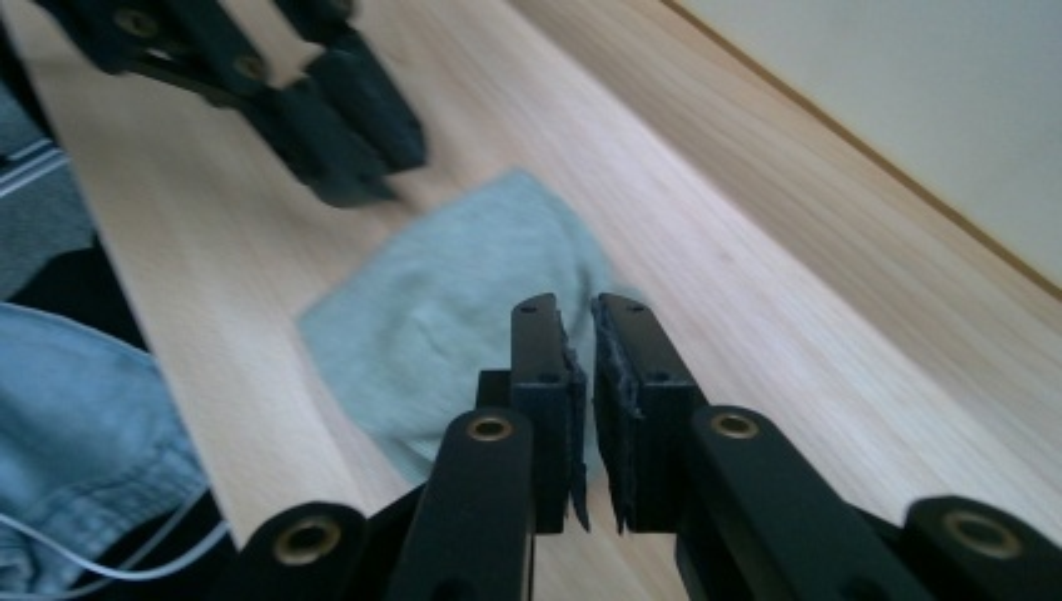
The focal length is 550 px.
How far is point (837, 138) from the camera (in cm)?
17.8
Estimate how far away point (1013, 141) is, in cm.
13.2
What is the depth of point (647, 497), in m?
0.064
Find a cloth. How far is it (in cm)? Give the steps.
Pixel: (407, 329)
Edge pixels: (342, 402), (589, 236)
Size in the image = √((589 − 342)² + (402 − 236)²) = 298 px
Physical size ≈ 8.9 cm
Distance = focal length × physical size ÷ size in the image = 550 × 8.9 ÷ 298 = 16.4 cm
